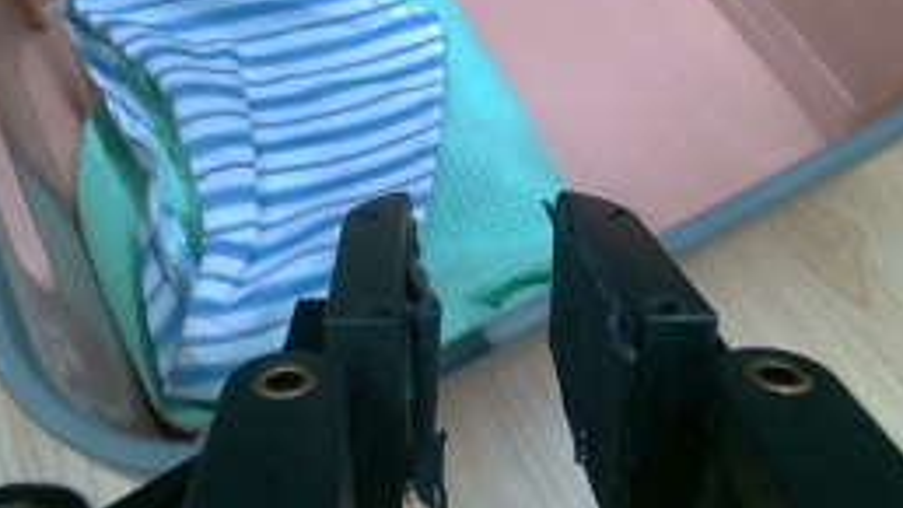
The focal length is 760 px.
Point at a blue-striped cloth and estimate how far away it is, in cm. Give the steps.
Pixel: (288, 57)
Opposite edges: (147, 188), (438, 112)
Size in the image = sqrt((438 - 147)^2 + (188 - 112)^2) = 301 px
Actual size ≈ 8.1 cm
Depth = focal length * actual size / size in the image = 760 * 8.1 / 301 = 20.5 cm
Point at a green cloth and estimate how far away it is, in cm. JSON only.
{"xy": [484, 229], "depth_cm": 20.2}
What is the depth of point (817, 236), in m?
0.244
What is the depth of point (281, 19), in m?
0.218
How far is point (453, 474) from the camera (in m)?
0.200
